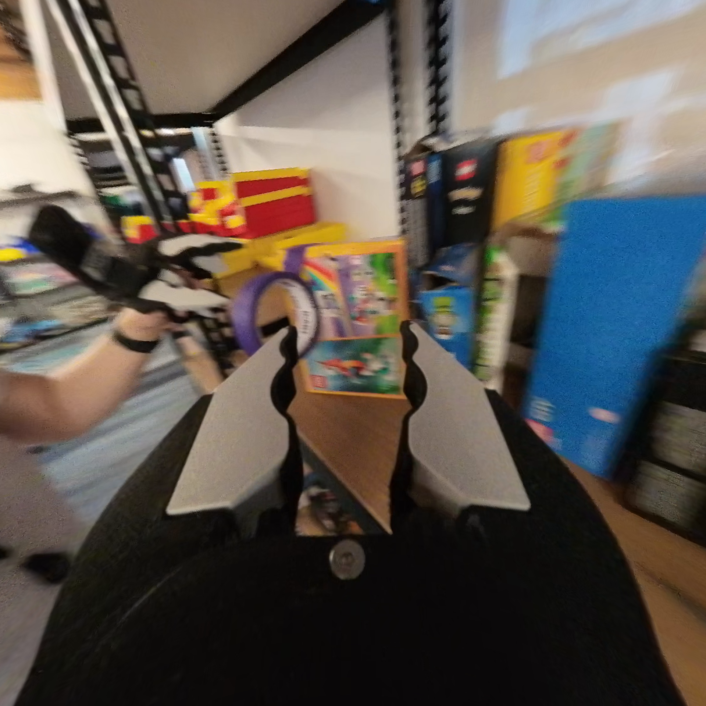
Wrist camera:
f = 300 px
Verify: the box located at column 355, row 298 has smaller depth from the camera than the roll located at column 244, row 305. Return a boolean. false
